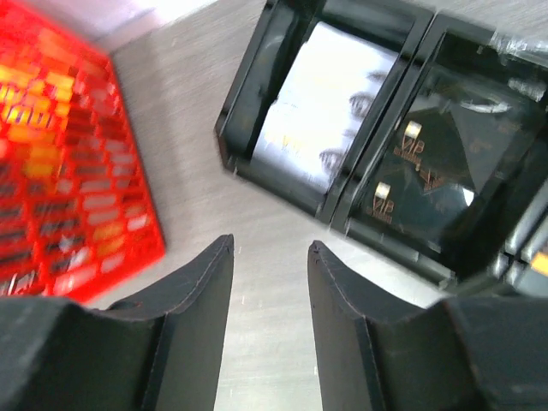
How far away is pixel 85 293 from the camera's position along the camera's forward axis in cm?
27.6

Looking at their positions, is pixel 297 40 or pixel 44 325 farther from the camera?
pixel 297 40

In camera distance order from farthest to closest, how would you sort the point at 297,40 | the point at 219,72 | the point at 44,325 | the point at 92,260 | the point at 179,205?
the point at 179,205 > the point at 219,72 > the point at 297,40 > the point at 92,260 > the point at 44,325

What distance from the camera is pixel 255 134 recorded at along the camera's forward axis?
338 mm

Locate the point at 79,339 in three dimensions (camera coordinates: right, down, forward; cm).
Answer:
(-2.3, 1.6, 3.9)

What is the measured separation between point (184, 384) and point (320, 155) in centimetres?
26.8

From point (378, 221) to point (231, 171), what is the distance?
0.484ft

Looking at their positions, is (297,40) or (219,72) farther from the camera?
(219,72)

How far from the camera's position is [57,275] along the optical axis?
25.6 cm

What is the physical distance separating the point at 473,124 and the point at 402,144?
5.8 centimetres

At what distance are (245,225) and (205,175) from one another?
0.07 metres

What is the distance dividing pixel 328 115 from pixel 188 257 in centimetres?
22.8

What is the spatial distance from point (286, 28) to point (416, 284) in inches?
10.42

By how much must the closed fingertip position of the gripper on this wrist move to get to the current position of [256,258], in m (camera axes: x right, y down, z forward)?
(-0.018, 0.040, 0.221)

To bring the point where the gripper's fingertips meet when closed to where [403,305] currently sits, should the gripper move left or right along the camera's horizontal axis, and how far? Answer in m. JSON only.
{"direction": "right", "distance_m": 0.032}

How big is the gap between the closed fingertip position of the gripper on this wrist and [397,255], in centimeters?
17.5

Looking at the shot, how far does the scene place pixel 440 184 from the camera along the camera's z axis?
0.958 feet

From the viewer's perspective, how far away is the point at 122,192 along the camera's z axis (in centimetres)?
35.4

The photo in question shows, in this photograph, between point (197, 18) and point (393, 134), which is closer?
point (393, 134)

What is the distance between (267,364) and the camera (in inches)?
14.90

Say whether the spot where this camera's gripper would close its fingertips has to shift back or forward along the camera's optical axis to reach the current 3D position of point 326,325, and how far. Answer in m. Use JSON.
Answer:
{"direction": "back", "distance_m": 0.055}

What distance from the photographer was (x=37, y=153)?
266 millimetres

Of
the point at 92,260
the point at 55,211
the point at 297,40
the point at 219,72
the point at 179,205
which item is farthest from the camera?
the point at 179,205

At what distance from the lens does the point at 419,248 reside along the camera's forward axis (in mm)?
292

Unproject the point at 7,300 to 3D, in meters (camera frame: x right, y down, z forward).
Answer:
(-0.028, 0.010, 0.034)

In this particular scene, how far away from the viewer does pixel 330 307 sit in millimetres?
88

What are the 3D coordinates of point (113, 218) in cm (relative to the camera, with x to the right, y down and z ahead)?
(-16.2, 1.4, 33.3)
